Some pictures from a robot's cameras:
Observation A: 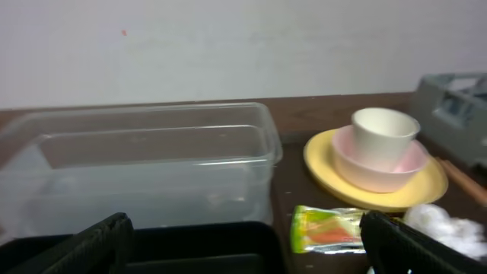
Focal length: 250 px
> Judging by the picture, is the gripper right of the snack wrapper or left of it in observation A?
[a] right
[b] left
b
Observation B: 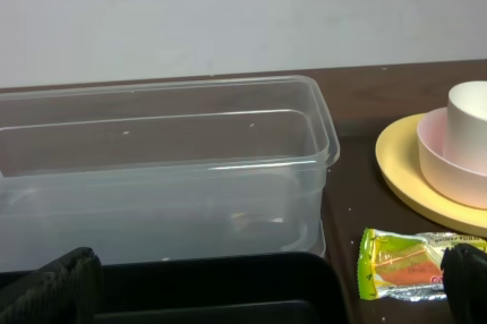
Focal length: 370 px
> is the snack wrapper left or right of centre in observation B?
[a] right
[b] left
a
